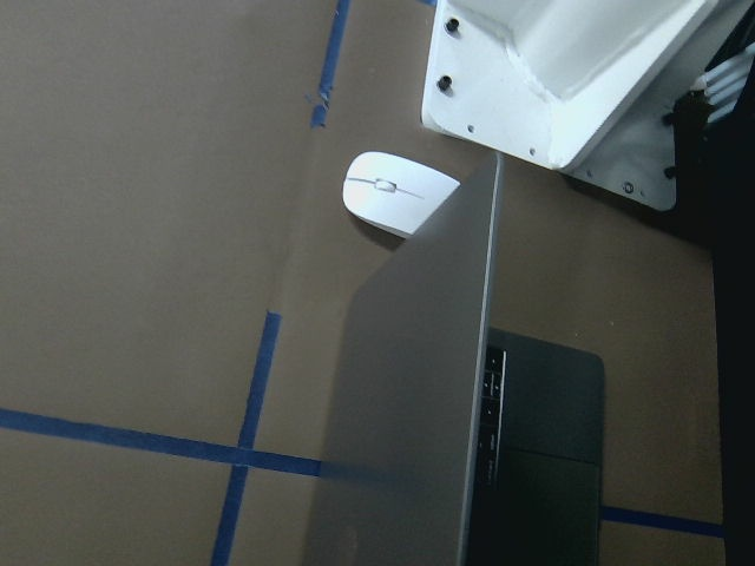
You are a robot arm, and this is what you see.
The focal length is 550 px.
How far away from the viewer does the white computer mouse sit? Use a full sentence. The white computer mouse is at a depth of 0.393 meters.
